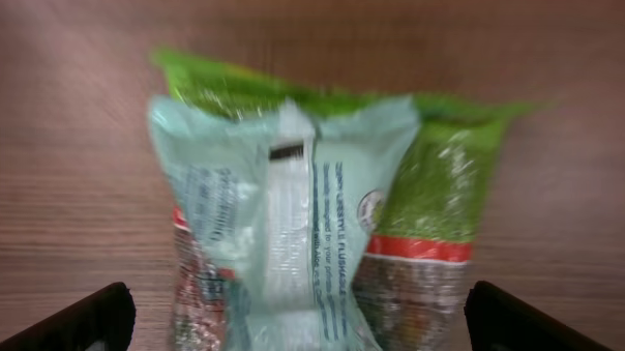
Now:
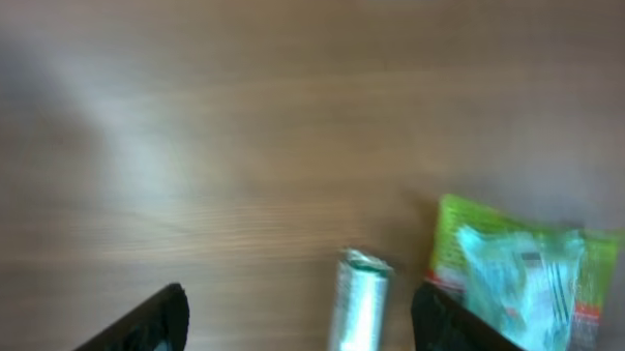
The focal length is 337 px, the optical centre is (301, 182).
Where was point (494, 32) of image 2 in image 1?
out of view
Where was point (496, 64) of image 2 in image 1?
out of view
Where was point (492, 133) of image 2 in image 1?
out of view
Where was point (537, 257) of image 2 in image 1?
moved
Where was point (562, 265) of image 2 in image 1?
moved
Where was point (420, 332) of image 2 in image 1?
on the gripper
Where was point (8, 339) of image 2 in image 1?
out of view
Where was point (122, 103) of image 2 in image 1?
out of view
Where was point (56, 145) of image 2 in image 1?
out of view
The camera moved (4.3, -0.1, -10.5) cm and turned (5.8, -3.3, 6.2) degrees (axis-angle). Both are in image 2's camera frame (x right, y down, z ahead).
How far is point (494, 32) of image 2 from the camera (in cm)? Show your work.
Same point in image 1: out of view, so can't triangulate
Estimated depth ≈ 25.9 cm
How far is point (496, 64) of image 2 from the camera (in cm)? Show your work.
Same point in image 1: out of view, so can't triangulate
Estimated depth ≈ 26.0 cm
